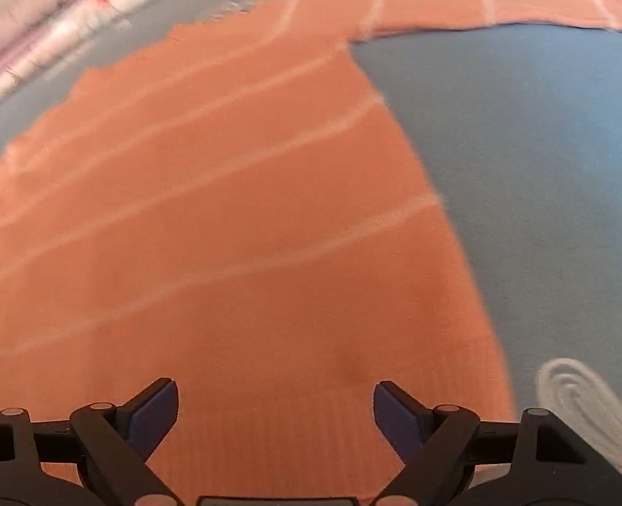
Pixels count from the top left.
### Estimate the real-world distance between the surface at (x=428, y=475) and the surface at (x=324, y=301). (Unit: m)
0.145m

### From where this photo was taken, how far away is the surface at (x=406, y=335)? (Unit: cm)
18.6cm

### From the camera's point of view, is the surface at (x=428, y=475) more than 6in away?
no

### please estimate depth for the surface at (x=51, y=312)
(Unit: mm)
259mm

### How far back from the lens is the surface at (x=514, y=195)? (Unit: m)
0.217m

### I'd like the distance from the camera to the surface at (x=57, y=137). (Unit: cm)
41.9cm

